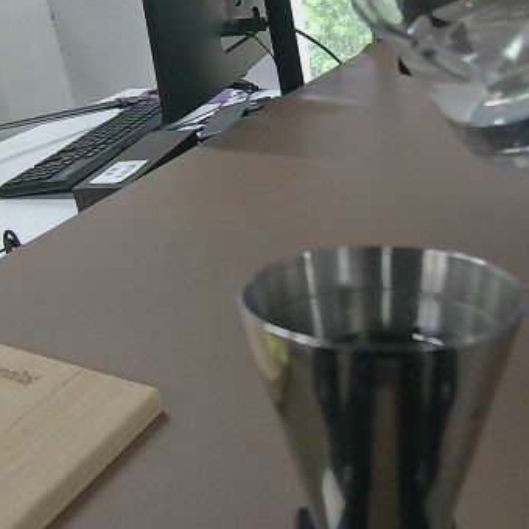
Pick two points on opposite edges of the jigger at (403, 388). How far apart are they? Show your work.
Physical size ≈ 3.3 cm
Opposite edges: (268, 388), (495, 388)
Size in pixels = 495 − 268 = 227 px
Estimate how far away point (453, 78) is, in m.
0.13
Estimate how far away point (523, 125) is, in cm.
13.8
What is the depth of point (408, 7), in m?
0.14
